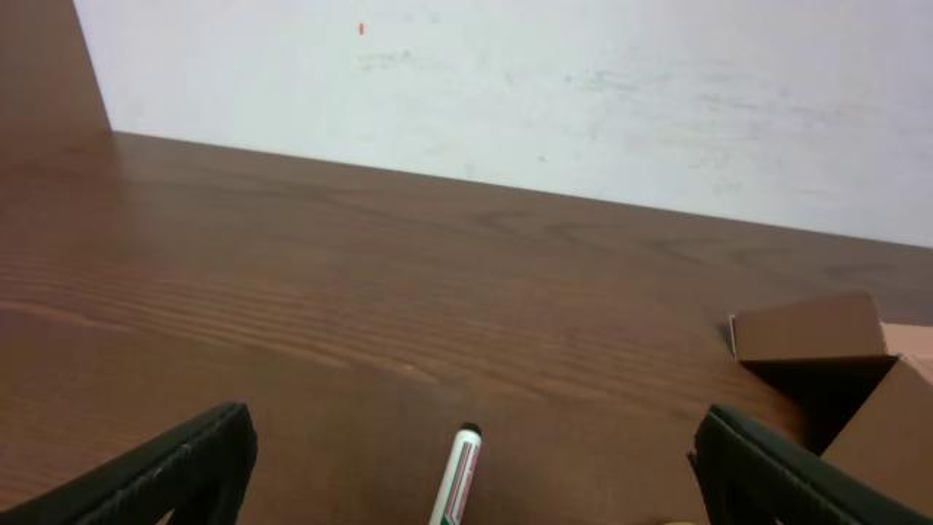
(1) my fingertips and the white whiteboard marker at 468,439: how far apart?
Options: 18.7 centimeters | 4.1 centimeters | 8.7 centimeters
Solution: 18.7 centimeters
